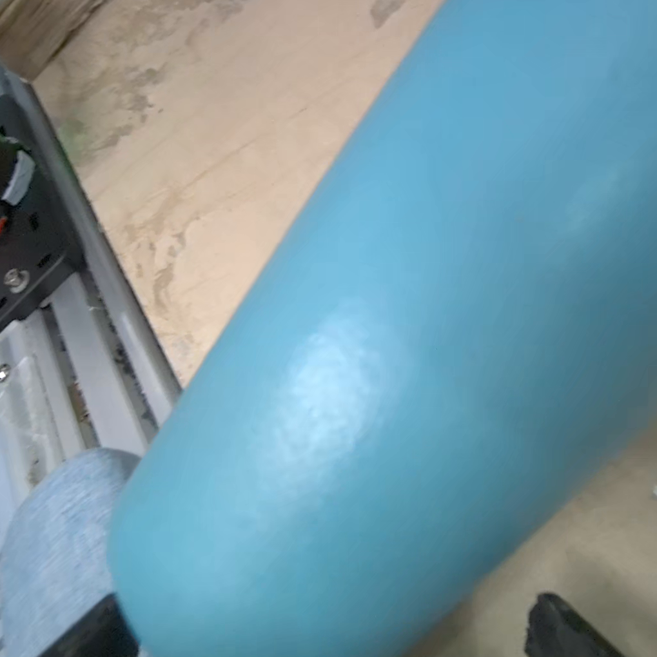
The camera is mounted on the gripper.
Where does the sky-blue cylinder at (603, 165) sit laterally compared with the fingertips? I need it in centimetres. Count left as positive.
-4.0
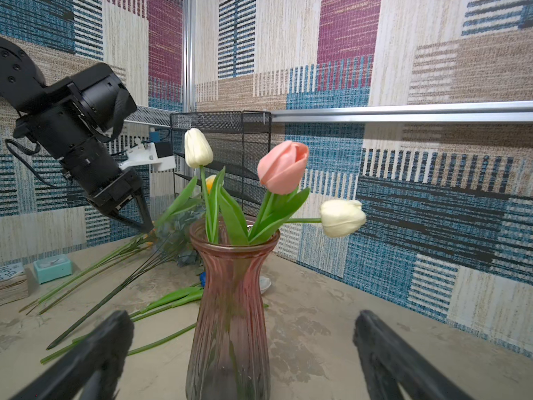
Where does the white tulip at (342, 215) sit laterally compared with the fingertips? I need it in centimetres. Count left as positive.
-9.8
